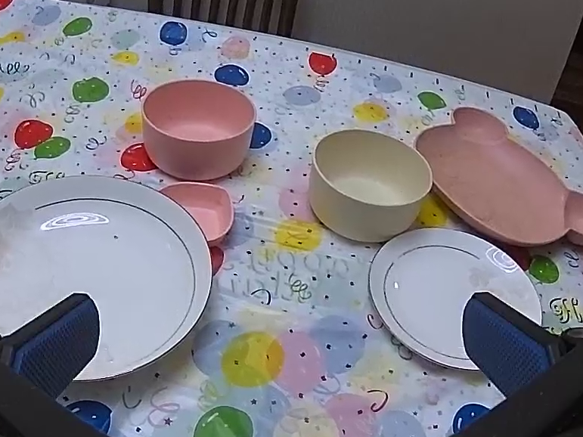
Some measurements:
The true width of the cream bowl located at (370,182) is 4.3 in.
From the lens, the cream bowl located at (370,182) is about 22.1 in away.
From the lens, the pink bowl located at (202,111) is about 23.0 in away.
